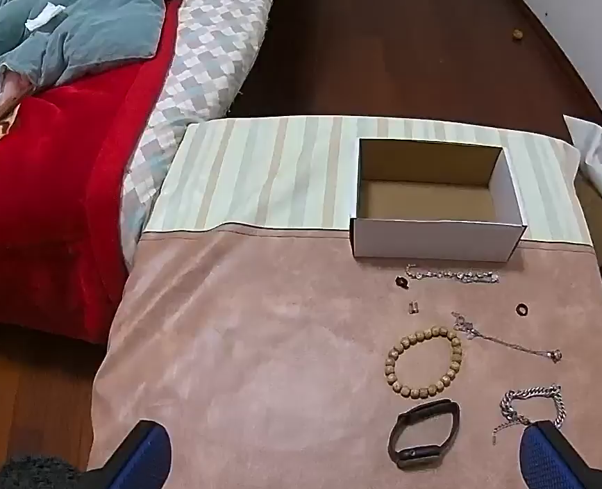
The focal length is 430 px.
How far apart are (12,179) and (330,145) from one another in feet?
1.593

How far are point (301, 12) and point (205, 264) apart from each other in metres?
1.672

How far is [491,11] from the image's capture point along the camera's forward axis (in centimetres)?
169.7

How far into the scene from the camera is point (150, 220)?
0.528m

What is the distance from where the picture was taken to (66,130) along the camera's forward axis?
0.581m

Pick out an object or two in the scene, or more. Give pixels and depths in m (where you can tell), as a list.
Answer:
- chunky silver link bracelet (532, 408)
- pale striped cloth (257, 169): 0.557 m
- thin chain (507, 342)
- open white cardboard box (437, 238): 0.420 m
- teal quilt (28, 51): 0.668 m
- wooden bead bracelet (423, 363)

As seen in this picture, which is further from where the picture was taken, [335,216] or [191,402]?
[335,216]

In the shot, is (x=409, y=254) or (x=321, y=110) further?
(x=321, y=110)

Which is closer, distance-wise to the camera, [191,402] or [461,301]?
[191,402]

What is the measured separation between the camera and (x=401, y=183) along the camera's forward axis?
0.515 metres

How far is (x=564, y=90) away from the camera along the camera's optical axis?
131.3 centimetres

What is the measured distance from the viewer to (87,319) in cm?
63.2

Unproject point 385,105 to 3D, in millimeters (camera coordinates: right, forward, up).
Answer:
(257, 1289, 448)

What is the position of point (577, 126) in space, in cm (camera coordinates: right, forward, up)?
(71.7, 93.0, 34.1)

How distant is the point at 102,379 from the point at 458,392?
1.213ft

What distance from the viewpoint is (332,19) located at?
167.7 cm

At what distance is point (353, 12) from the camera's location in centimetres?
171.3

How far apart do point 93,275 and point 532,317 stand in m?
0.566
